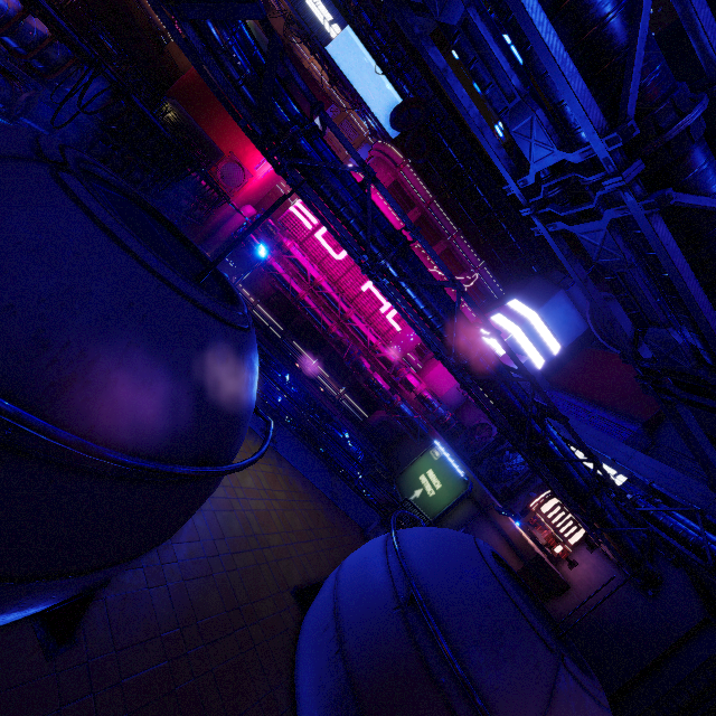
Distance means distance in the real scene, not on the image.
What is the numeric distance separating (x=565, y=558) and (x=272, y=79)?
26665mm

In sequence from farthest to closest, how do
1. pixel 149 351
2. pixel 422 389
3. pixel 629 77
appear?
pixel 422 389 > pixel 629 77 > pixel 149 351

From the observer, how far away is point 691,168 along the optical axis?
5.38 metres

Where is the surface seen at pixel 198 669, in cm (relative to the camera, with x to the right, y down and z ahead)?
(-299, 585, 672)

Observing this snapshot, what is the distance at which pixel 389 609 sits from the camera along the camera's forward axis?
7723 millimetres

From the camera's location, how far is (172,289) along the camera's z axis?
15.8 feet

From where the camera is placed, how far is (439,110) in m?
45.8

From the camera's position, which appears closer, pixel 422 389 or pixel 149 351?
pixel 149 351

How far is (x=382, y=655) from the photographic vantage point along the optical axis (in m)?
7.10

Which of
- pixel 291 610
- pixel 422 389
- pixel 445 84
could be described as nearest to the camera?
pixel 445 84

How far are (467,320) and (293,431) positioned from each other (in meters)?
11.5

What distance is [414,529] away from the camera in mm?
10312

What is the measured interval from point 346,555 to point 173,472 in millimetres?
12638

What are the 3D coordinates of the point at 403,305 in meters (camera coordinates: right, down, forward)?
(1.67, -1.91, 13.16)

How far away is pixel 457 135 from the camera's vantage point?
1841 inches

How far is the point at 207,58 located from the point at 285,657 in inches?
614

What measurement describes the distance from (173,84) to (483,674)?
59809 mm

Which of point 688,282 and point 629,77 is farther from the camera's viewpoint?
point 688,282

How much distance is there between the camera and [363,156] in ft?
178

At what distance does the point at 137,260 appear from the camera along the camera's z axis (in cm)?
450

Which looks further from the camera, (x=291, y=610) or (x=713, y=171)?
(x=291, y=610)

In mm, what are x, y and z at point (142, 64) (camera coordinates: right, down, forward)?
(-24006, -32736, 39906)

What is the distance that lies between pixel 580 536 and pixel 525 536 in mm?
3001
